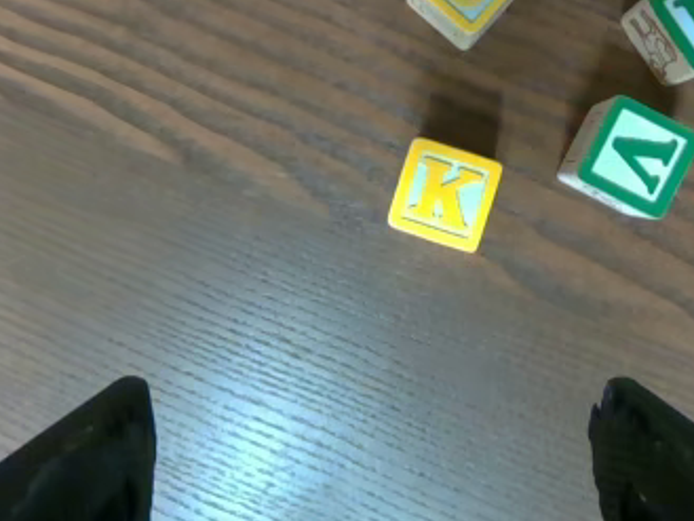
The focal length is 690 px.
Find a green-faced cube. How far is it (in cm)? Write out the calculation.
Position in the image: (631, 150)
Endpoints: (607, 202), (653, 110)
Span in the image = √((653 - 607)² + (202 - 110)²) = 103 px
True span ≈ 3.2 cm
Depth = focal length × true span / span in the image = 690 × 3.2 / 103 = 21.4 cm
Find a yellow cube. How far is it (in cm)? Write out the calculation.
Position in the image: (450, 178)
Endpoints: (399, 180), (487, 209)
Span in the image = √((487 - 399)² + (209 - 180)²) = 93 px
True span ≈ 2.9 cm
Depth = focal length × true span / span in the image = 690 × 2.9 / 93 = 21.5 cm
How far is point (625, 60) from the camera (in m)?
0.244
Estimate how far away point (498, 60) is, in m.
0.248
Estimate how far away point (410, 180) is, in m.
0.219
